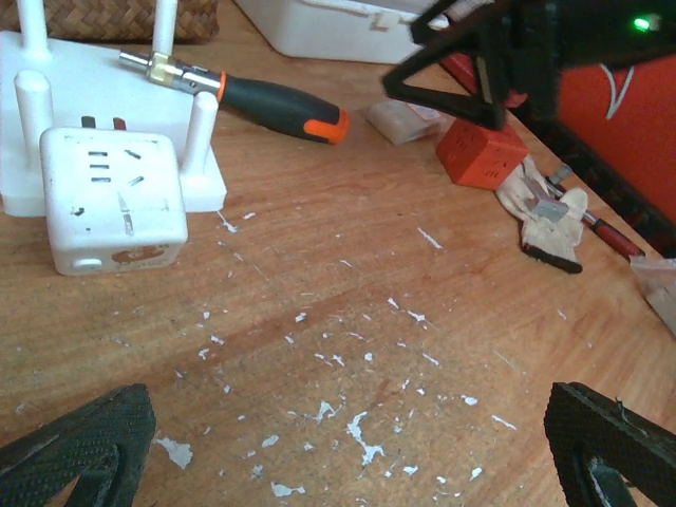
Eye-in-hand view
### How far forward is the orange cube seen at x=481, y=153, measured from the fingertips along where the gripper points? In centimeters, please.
34.1 centimeters

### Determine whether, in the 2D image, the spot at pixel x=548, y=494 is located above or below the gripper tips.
below

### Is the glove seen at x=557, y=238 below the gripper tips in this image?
no

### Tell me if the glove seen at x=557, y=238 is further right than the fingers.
yes

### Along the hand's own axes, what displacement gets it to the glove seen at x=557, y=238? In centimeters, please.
right 22.3 centimeters, down 9.8 centimeters, forward 33.6 centimeters

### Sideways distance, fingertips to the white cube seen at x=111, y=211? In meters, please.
left 0.105 meters

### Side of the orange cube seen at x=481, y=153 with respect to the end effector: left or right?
right

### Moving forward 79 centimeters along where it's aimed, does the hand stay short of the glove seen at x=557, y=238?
no

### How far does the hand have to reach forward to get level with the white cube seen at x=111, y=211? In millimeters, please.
99 millimeters

